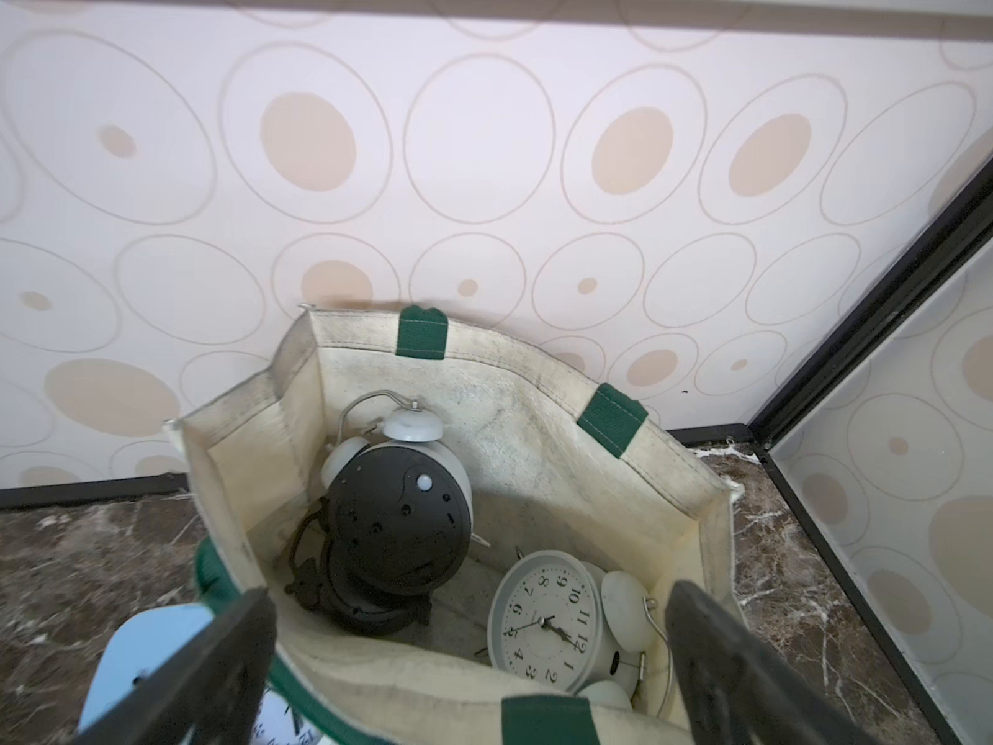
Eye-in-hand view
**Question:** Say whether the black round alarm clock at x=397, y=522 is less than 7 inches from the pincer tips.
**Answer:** nope

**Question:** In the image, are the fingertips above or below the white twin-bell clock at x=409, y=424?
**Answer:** below

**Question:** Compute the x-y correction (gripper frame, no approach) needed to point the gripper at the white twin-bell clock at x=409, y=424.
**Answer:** left by 5.0 centimeters and down by 9.8 centimeters

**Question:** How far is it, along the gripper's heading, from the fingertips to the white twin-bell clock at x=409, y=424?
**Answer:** about 21.8 centimeters

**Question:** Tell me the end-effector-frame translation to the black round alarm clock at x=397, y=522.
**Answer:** left by 5.9 centimeters, down by 16.3 centimeters and forward by 18.5 centimeters

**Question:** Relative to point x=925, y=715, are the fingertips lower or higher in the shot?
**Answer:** higher

